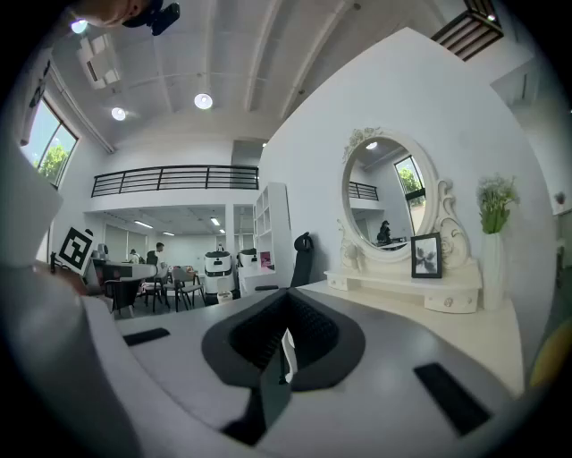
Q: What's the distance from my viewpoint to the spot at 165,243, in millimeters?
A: 4378 mm
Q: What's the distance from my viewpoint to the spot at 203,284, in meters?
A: 2.518 m
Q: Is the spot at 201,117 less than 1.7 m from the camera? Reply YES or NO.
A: NO
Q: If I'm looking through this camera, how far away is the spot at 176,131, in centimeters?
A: 369.6 cm
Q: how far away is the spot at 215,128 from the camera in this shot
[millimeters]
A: 4222 mm
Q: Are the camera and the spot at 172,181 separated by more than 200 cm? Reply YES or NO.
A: YES
